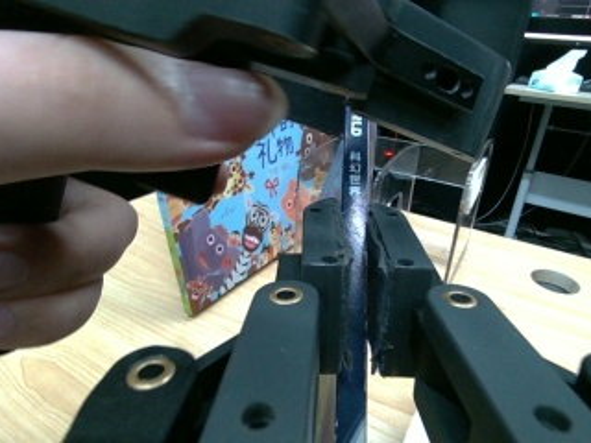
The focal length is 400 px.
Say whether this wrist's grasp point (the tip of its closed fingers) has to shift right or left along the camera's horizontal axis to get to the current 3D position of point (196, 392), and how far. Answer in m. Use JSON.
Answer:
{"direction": "left", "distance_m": 0.032}

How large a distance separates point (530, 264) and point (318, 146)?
0.29m

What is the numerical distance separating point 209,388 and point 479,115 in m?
0.07

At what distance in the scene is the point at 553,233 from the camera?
196.9cm

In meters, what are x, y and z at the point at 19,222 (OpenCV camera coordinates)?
(-0.056, 0.000, 0.084)

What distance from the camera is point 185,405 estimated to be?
64mm

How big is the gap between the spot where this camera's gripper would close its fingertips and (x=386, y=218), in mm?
14

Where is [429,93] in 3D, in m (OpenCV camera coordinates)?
(0.023, -0.022, 0.068)

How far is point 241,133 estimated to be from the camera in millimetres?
64

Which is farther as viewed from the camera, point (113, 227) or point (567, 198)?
point (567, 198)

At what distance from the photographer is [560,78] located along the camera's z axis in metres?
1.24

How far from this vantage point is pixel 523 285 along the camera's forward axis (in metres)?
0.43

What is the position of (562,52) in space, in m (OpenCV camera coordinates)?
(1.042, -0.660, 1.499)

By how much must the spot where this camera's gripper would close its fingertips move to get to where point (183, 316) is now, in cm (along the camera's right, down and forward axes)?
(-11.5, 8.0, 25.7)

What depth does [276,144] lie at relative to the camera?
16.87 inches

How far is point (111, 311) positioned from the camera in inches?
14.71

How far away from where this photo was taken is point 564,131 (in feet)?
5.44

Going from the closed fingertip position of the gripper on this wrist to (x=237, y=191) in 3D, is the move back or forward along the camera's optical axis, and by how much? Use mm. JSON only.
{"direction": "forward", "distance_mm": 277}

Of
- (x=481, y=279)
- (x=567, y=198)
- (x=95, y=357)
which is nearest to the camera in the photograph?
(x=95, y=357)

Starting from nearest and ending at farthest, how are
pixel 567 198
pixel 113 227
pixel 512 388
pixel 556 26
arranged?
pixel 512 388 → pixel 113 227 → pixel 556 26 → pixel 567 198

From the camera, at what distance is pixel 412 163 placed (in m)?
0.47

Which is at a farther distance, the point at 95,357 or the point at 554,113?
the point at 554,113

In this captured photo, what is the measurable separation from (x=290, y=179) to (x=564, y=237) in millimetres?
2008

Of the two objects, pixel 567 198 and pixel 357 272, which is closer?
pixel 357 272

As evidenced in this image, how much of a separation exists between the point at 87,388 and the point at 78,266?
0.832 feet

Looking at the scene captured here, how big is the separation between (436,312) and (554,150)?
1996 millimetres
